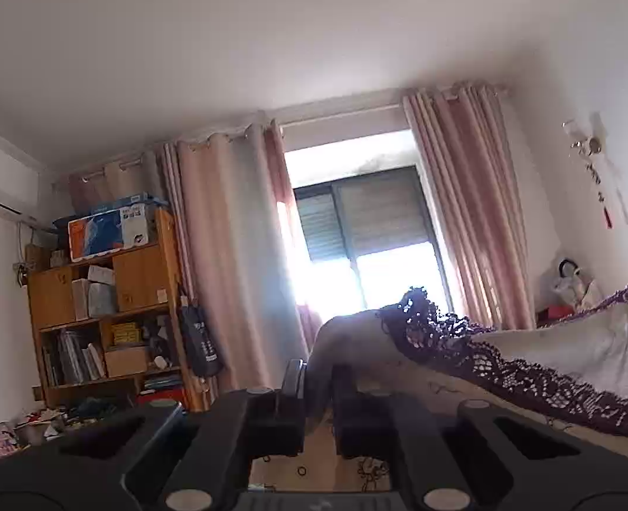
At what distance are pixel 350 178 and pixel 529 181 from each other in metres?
1.477

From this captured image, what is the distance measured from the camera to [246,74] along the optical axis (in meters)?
2.367

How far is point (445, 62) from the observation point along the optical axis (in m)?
2.600

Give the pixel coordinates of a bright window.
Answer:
(367, 238)

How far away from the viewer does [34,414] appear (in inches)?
76.71

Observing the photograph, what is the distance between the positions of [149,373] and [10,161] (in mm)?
1498

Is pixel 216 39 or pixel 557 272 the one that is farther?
pixel 557 272

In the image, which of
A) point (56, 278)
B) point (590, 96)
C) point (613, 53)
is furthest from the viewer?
point (56, 278)

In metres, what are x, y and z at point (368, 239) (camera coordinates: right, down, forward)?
(0.440, -0.130, 3.519)

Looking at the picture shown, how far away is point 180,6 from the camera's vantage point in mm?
1704

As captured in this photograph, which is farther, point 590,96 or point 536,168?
point 536,168

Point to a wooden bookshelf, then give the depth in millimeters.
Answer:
(108,309), 2317 millimeters

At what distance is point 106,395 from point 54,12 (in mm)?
2043

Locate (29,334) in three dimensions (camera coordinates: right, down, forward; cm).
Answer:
(-173.6, 46.8, 225.1)

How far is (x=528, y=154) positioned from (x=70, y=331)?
3.261 m

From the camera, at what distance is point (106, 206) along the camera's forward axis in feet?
7.908

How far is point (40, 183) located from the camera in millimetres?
2588

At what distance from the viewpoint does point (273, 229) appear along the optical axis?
2.702 metres

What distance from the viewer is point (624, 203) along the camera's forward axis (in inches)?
77.09
